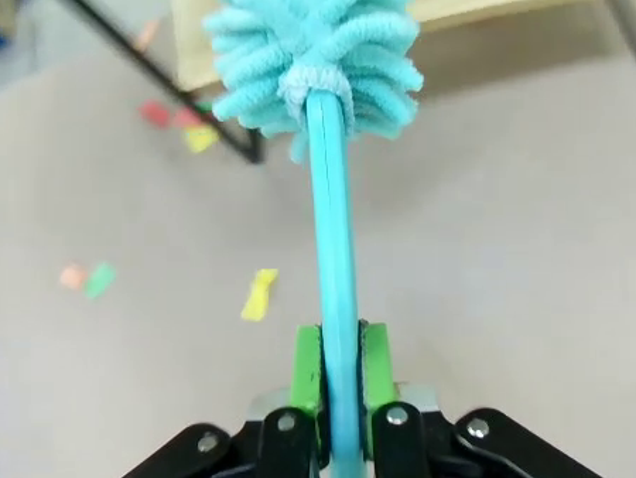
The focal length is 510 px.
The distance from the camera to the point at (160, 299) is 48.1 cm.
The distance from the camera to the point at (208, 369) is 46.2 cm.
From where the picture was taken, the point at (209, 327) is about 46.7 cm away.
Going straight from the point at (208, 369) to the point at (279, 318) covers 8.4 cm.
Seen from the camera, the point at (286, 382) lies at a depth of 44.6 cm.
